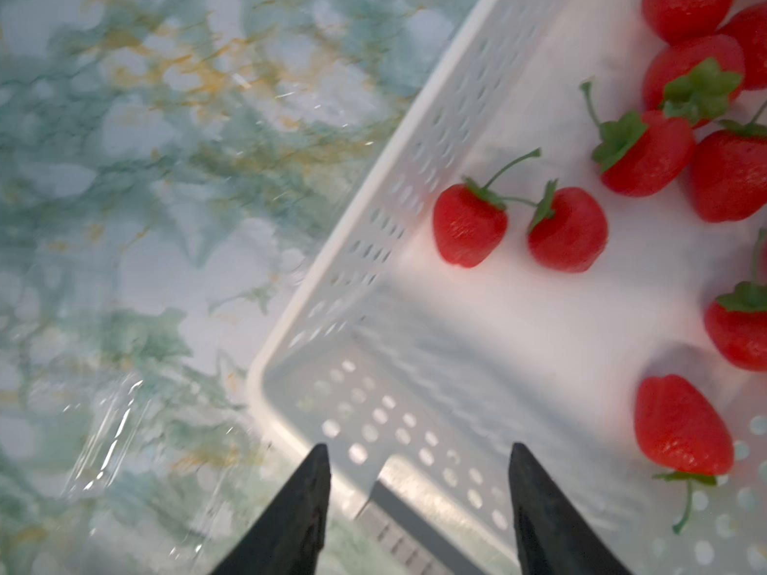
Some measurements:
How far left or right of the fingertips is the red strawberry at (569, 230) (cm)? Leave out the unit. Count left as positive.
-7.7
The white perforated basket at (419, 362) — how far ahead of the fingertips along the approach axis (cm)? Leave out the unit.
9.5
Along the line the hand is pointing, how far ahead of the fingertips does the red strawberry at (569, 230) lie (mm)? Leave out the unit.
92
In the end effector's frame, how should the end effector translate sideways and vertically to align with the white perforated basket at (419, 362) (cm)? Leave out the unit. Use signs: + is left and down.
(-0.5, 4.6)
